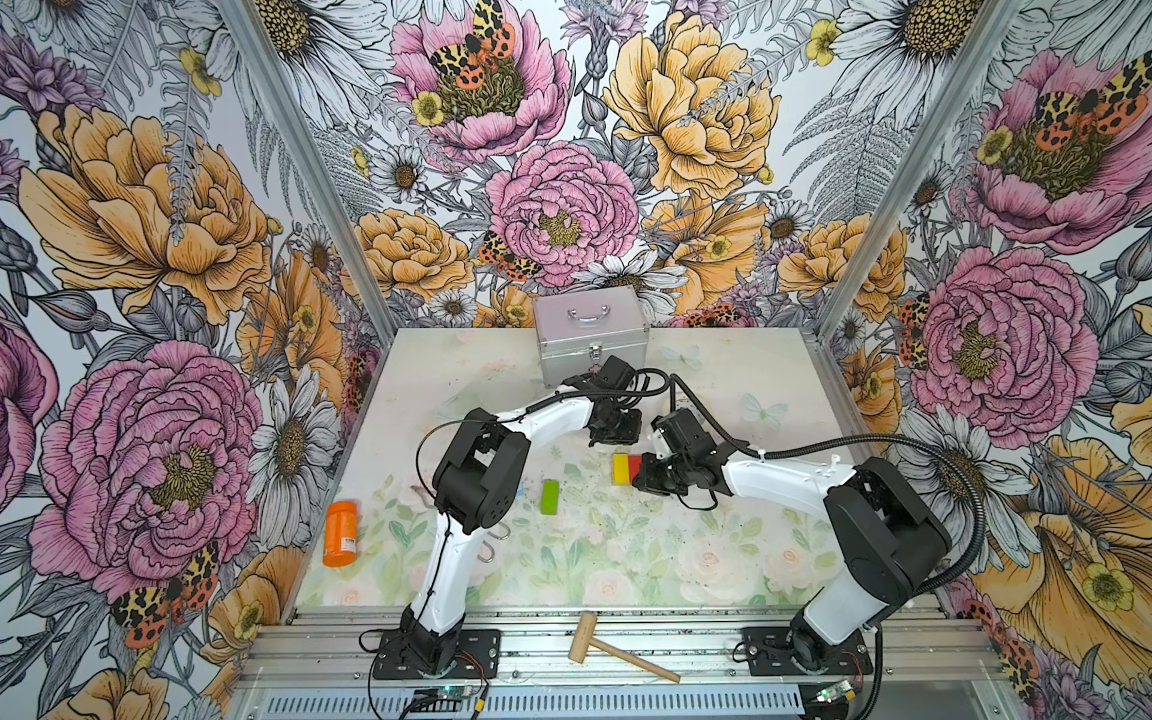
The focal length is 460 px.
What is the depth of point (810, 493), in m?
0.533
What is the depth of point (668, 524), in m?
0.903
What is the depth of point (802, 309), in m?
1.238
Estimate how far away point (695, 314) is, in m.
1.245
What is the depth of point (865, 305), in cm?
111.1
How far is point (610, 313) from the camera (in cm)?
104.5
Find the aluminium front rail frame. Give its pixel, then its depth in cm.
(646, 658), 76.3 cm
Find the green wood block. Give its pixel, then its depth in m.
(551, 491), 0.939 m
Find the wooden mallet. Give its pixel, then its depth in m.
(584, 641), 0.751 m
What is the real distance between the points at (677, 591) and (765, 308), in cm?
77.2
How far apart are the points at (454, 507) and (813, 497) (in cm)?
44.1
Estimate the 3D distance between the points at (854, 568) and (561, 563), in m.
0.507
